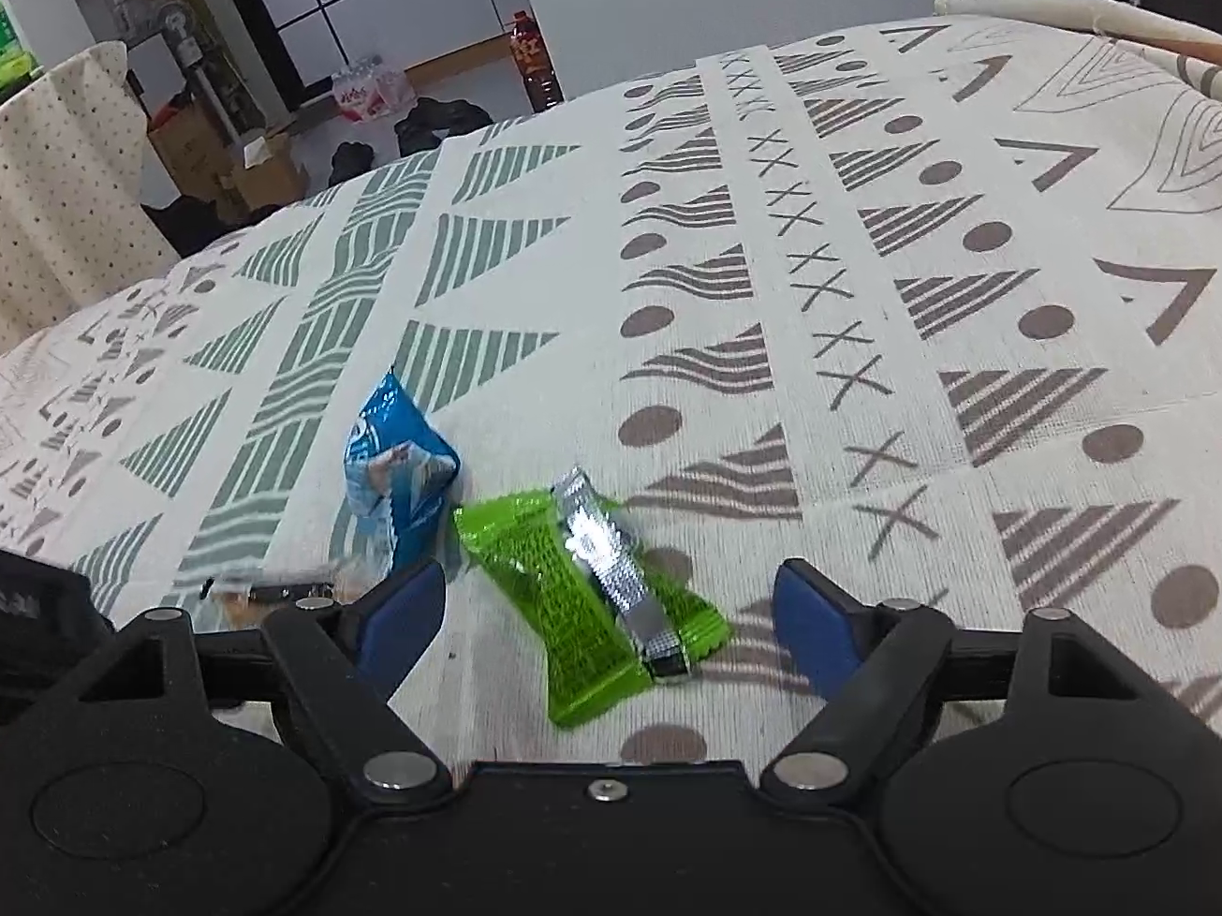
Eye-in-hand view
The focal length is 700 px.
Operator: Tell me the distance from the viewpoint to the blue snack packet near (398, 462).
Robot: ~19.0 centimetres.
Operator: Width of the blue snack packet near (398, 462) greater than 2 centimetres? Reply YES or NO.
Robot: YES.
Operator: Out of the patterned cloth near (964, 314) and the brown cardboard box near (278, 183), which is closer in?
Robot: The patterned cloth.
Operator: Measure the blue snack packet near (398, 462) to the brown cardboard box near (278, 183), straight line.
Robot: ~194.3 centimetres.
